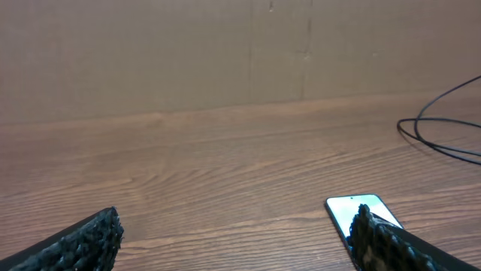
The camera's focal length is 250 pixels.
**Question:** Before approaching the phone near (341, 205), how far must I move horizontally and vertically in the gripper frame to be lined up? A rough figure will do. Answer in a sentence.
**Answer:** The sideways and vertical offset from the gripper's axis to the phone near (341, 205) is 13 cm right and 15 cm down.

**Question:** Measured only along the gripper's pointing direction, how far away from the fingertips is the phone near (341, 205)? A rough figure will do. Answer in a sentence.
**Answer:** Along where the gripper points, the separation between its tips and the phone near (341, 205) is 17 cm.

